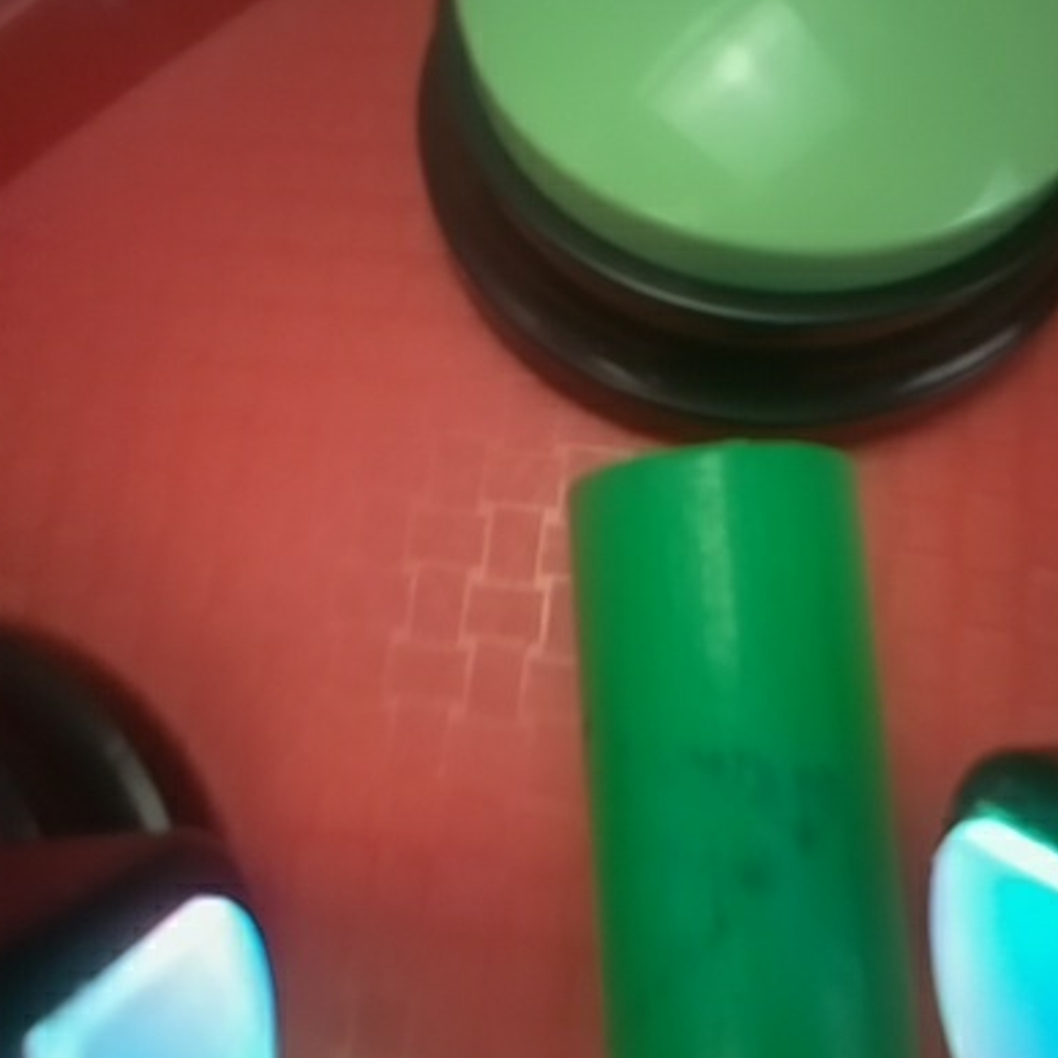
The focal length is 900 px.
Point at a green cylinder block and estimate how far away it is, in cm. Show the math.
Pixel: (745, 800)
Opposite edges: (593, 818), (890, 795)
Span in the image = √((890 - 593)² + (818 - 795)²) = 298 px
Real span ≈ 2.8 cm
Distance from the camera = focal length × real span / span in the image = 900 × 2.8 / 298 = 8.5 cm
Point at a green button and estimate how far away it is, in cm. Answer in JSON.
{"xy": [797, 69], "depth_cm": 8.5}
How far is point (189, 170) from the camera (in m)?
0.124
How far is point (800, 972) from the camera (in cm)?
7.6
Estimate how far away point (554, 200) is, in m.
0.092
